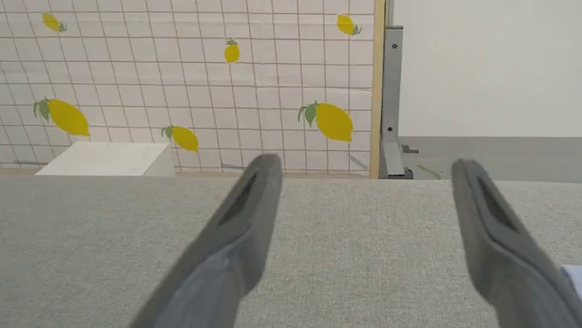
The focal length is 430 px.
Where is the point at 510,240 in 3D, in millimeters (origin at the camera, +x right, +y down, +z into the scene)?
(41, 14, 77)

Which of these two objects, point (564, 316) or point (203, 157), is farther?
point (203, 157)

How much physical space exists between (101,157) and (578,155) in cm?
121.4

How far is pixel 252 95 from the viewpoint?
935mm

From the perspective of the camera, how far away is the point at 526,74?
1.002 metres

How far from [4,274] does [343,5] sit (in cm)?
67.8

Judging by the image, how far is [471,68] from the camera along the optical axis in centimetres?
101.5

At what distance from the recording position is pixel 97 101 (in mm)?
999

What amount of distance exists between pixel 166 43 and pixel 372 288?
2.469 ft

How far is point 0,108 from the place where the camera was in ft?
3.438

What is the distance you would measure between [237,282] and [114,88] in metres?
0.979

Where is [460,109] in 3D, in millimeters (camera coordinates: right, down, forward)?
(441, -139, 1073)

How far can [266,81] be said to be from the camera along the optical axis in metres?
0.915

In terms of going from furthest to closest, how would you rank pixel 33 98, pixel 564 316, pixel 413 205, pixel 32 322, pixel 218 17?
pixel 33 98, pixel 218 17, pixel 413 205, pixel 32 322, pixel 564 316

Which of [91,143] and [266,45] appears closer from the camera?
[266,45]

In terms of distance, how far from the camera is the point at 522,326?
66 millimetres

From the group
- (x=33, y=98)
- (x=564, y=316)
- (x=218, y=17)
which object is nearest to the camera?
(x=564, y=316)

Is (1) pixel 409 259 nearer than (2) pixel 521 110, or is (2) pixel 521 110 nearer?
(1) pixel 409 259

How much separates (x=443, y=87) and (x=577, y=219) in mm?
741

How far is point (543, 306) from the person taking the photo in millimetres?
65

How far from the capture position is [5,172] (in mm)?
1146

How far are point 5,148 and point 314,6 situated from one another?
0.815 metres

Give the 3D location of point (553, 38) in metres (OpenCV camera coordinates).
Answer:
(0.634, -0.300, 0.948)
